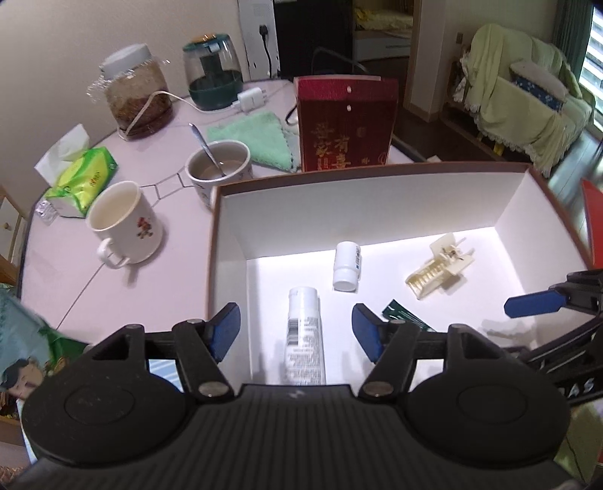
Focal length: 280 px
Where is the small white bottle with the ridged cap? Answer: It is inside the large open white box.
Where along the depth axis is the white mug at x=126, y=222, counting from the camera? Answer: ~27.7 centimeters
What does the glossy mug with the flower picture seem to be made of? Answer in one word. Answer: Ceramic
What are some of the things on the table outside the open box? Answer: There are two mugs, a green tissue pack, a lidded jar, a glass pot, a green cloth and a red box.
How far from the camera would you say the red carton at x=346, y=124 is? Answer: ~28.1 centimeters
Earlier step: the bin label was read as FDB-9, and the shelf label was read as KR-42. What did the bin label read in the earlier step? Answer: The bin label read FDB-9.
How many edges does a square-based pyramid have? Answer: Eight edges
